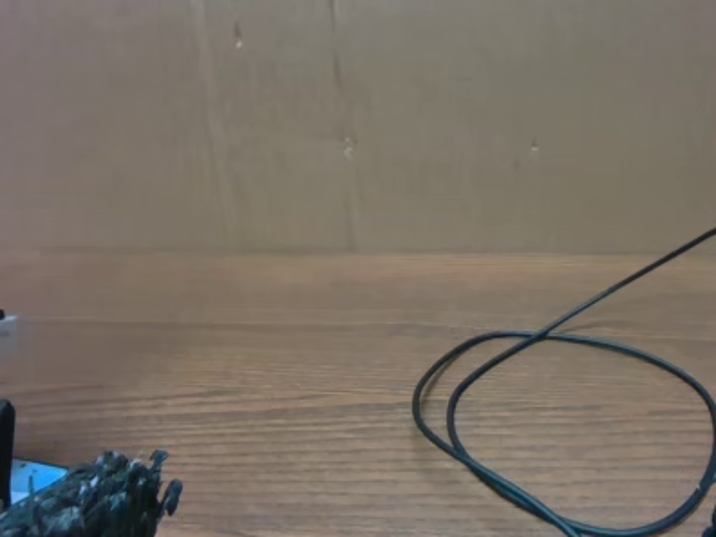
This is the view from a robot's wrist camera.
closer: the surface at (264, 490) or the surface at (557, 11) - the surface at (264, 490)
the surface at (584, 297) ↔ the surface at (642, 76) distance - 20.7 centimetres
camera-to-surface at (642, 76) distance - 49.9 centimetres
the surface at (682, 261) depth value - 54.0 centimetres
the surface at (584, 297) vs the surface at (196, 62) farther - the surface at (196, 62)
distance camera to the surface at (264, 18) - 56.1 centimetres
